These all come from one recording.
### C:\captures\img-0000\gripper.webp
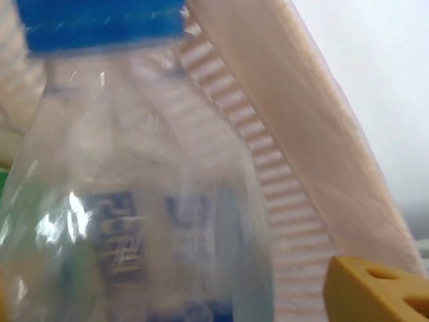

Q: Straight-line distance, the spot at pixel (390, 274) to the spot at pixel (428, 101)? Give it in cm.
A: 28.0 centimeters
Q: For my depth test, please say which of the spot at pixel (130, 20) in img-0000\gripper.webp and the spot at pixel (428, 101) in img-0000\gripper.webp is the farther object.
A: The spot at pixel (428, 101) in img-0000\gripper.webp
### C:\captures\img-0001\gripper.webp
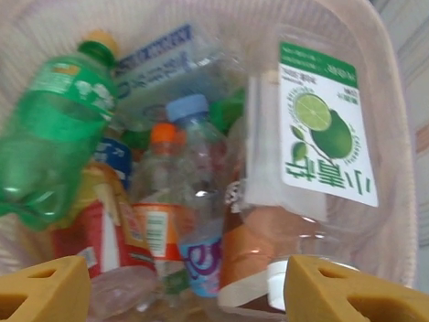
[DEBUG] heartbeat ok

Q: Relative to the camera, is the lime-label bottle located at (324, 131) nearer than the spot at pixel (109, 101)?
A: Yes
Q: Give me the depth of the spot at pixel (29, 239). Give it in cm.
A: 23.4 centimeters
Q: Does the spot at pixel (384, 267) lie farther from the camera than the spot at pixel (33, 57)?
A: No
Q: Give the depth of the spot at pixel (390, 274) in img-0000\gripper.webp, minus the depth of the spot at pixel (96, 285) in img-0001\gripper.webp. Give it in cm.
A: -12.5 centimeters
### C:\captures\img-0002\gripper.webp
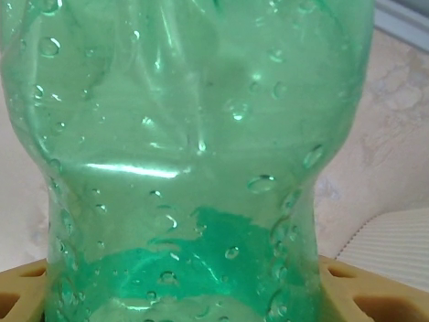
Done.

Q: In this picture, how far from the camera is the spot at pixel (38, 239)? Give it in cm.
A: 34.2 centimeters
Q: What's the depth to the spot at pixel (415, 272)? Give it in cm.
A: 24.2 centimeters
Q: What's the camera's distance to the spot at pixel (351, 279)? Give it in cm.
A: 8.0 centimeters
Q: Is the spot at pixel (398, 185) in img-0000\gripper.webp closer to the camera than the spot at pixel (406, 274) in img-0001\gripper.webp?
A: No
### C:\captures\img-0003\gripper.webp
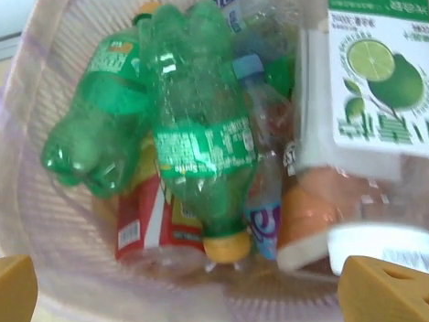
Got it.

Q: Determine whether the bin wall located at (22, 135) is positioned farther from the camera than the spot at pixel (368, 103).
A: Yes
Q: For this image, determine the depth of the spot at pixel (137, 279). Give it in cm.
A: 20.9 centimeters
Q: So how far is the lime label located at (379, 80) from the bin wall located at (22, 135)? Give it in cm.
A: 19.4 centimeters
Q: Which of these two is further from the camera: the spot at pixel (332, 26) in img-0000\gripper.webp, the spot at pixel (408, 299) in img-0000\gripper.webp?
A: The spot at pixel (332, 26) in img-0000\gripper.webp
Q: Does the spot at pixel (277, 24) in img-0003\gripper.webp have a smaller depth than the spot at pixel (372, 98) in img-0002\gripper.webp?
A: Yes
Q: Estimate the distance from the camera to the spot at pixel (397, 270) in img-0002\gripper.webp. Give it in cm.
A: 26.2 centimeters
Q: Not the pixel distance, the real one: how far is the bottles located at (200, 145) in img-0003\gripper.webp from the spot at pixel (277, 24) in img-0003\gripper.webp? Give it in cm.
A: 10.9 centimeters
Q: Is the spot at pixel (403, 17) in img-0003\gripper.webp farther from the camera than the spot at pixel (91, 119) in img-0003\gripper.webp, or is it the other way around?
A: The spot at pixel (91, 119) in img-0003\gripper.webp
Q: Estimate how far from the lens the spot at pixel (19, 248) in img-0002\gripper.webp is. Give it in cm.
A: 33.9 centimeters
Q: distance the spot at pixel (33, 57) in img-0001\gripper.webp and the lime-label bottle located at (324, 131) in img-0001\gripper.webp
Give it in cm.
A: 20.2 centimeters
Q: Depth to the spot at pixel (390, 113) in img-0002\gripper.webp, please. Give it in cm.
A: 40.7 centimeters
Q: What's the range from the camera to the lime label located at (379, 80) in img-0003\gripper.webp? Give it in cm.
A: 16.7 centimeters
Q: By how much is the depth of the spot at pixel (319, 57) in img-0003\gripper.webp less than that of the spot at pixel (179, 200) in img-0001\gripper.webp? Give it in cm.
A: 8.6 centimeters
